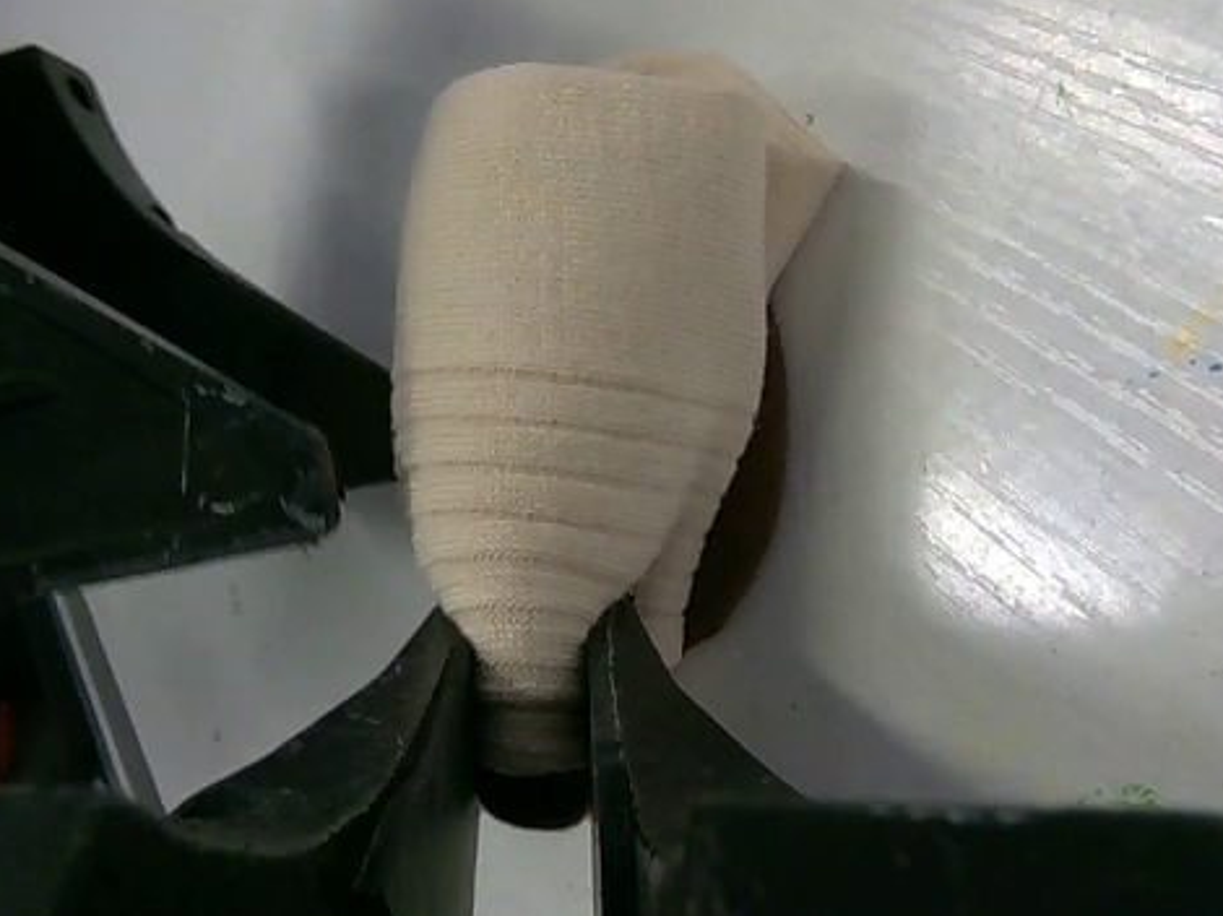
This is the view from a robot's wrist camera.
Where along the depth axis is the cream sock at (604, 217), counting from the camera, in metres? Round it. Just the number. 0.12
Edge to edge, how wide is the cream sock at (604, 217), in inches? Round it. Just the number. 2
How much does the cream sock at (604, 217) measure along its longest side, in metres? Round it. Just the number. 0.08
